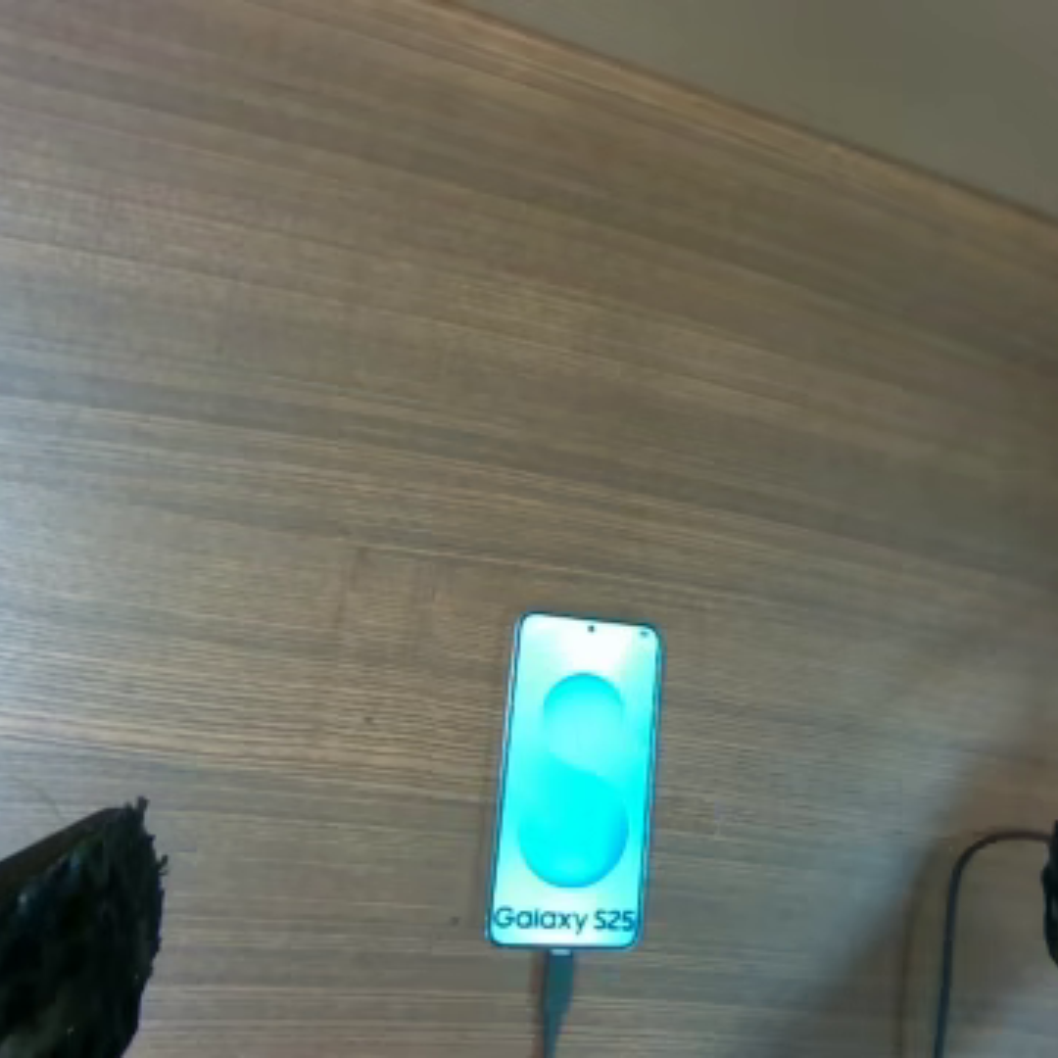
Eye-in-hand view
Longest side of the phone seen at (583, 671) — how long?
0.145 m
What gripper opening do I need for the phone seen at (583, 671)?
0.068 m
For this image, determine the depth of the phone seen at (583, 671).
0.440 m
